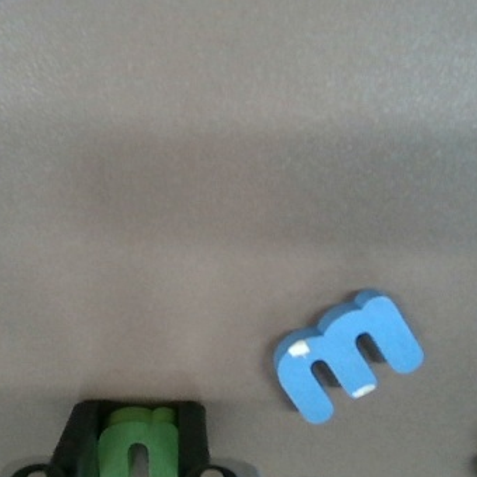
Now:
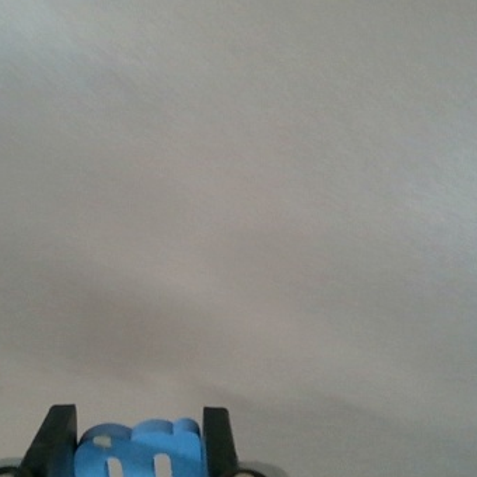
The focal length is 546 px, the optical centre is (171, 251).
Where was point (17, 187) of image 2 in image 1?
out of view
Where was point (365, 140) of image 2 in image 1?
out of view
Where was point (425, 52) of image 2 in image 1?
out of view
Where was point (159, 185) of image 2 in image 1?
out of view
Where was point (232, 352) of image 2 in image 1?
[182, 251]
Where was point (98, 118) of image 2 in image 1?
out of view
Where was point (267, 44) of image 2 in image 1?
out of view
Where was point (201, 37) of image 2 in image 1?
out of view
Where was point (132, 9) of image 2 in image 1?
out of view
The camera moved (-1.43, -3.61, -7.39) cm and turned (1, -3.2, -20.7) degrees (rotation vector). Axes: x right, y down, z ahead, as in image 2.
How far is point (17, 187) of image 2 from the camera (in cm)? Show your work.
Same point in image 1: out of view, so can't triangulate
Depth ≈ 22.1 cm
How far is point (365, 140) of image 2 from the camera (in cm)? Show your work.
Same point in image 1: out of view, so can't triangulate
Depth ≈ 19.9 cm
